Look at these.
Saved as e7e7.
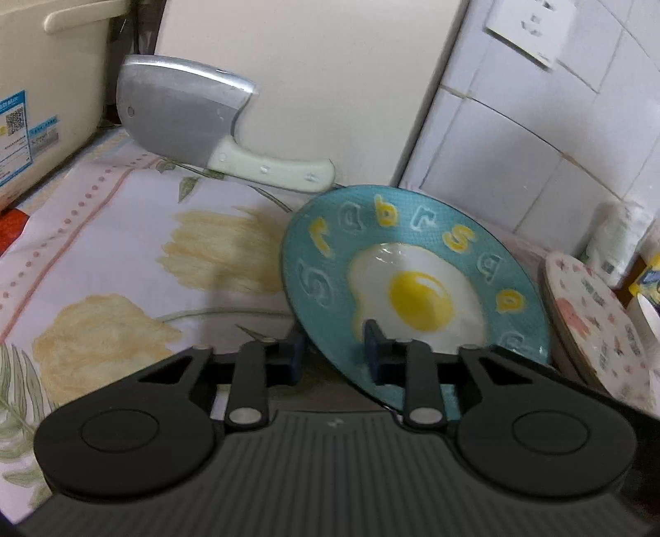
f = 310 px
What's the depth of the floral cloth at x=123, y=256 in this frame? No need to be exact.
0.17m

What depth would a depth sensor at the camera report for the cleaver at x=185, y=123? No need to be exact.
0.24m

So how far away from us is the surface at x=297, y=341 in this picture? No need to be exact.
0.11m

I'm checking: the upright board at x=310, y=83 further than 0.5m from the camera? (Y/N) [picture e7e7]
N

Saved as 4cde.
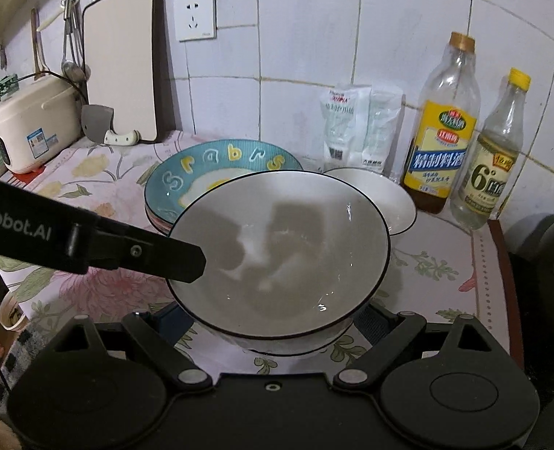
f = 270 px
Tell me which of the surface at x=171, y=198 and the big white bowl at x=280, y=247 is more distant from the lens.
The surface at x=171, y=198

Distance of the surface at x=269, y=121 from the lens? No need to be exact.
0.45m

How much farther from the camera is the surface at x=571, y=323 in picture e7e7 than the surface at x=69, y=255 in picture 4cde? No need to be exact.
0.17m

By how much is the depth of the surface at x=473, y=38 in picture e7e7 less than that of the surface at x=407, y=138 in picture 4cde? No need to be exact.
0.14m

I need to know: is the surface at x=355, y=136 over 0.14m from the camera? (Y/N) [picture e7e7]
Y

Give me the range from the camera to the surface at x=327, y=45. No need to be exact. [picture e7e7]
0.22m

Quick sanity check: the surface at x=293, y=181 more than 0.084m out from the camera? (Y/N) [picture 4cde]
Y

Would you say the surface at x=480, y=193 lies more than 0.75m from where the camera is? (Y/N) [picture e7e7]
N

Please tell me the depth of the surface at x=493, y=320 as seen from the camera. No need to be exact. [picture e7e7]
0.21m

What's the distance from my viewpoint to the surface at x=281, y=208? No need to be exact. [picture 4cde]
0.17m

